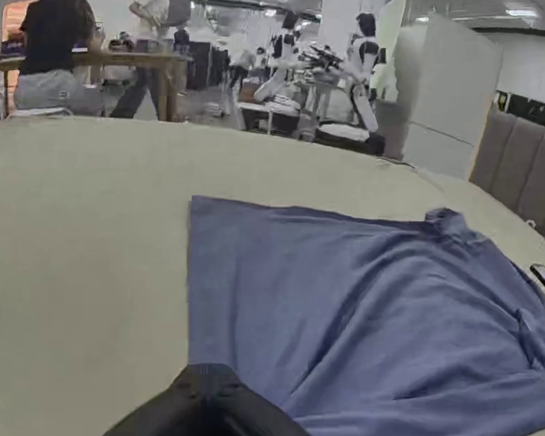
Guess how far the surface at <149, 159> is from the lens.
Roughly 0.64m from the viewpoint.

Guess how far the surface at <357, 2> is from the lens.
Roughly 4.83m from the viewpoint.

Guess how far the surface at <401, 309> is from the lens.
Roughly 0.34m from the viewpoint.

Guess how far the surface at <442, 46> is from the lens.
Roughly 2.61m from the viewpoint.

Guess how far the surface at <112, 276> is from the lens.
Roughly 0.28m from the viewpoint.

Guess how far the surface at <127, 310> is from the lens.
Roughly 0.25m from the viewpoint.

